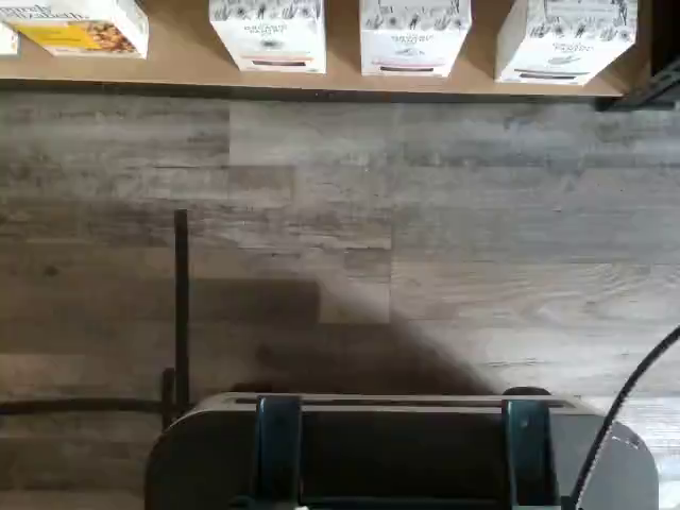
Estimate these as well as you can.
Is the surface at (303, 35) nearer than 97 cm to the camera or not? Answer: Yes.
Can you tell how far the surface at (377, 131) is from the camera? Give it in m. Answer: 0.963
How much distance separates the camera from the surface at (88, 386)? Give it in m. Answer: 0.975
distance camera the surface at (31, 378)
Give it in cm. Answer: 97.6
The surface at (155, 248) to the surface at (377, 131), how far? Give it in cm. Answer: 37.9
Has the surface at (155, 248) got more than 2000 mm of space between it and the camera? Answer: No.
